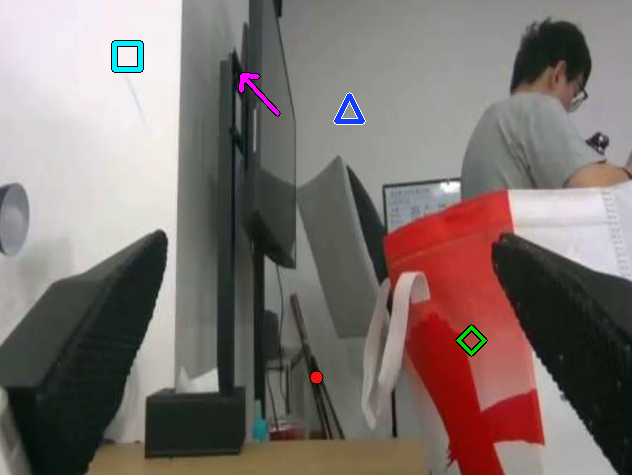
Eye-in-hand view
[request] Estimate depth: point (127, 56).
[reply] The depth of point (127, 56) is 103.7 cm.
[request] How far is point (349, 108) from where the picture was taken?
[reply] The camera is separated from point (349, 108) by 311.5 cm.
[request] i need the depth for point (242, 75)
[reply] From the lens, point (242, 75) is about 119.3 cm away.
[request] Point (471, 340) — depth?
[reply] In camera coordinates, point (471, 340) has a depth of 31.9 cm.
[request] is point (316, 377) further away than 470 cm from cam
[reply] No
